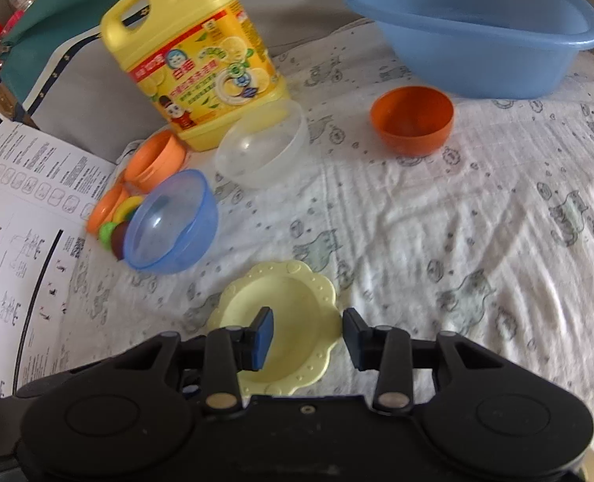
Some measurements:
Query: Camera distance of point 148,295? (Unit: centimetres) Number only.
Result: 26.0
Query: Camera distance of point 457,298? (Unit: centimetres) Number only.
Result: 14.9
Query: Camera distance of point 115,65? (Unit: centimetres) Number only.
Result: 37.4
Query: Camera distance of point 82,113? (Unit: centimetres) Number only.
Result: 46.2
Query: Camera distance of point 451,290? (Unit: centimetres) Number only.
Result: 15.3
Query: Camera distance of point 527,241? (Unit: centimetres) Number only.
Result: 14.2
